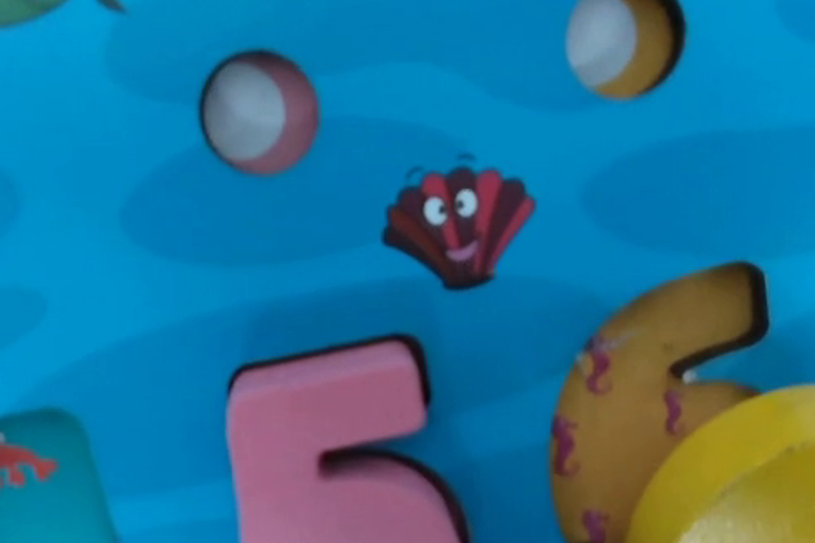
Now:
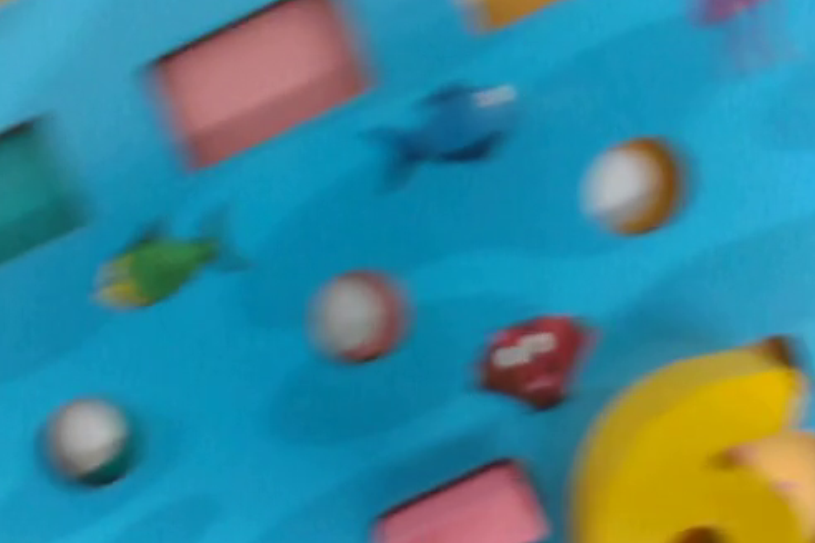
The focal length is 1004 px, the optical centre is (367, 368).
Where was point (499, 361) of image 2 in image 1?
[413, 212]
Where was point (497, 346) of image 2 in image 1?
[414, 192]
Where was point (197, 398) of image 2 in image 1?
[38, 164]
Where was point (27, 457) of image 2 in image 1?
out of view
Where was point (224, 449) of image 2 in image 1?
[58, 238]
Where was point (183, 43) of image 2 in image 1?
out of view
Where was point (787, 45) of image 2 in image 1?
out of view
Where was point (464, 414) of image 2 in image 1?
[362, 270]
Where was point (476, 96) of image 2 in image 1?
out of view
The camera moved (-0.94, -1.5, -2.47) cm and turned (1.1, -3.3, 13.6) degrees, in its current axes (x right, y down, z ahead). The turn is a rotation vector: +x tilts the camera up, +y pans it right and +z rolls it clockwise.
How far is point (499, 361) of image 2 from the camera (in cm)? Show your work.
Match in image 1: (413, 212)
Lens distortion: small
Without the rotation = (413, 212) rotated by (-1.1, 3.3, -13.6) degrees = (435, 218)
Disparity in y = 218 - 361 = -143 px
Pixels from centre = 218 - 368 = -150 px
Depth = (focal length * move down - pixels from centre * move ahead) / disparity = (1004 * (-1.5) - (-150) * (-2.47)) / (-143) = (-1506 - 370.5) / (-143) = -1876.5 / (-143) = 13.1 cm
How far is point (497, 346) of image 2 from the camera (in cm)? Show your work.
Match in image 1: (414, 192)
Lens distortion: small
Without the rotation = (414, 192) rotated by (-1.1, 3.3, -13.6) degrees = (431, 198)
Disparity in y = 198 - 346 = -148 px
Pixels from centre = 198 - 368 = -170 px
Depth = (focal length * move down - pixels from centre * move ahead) / disparity = (1004 * (-1.5) - (-170) * (-2.47)) / (-148) = (-1506 - 419.9) / (-148) = -1925.9 / (-148) = 13.0 cm
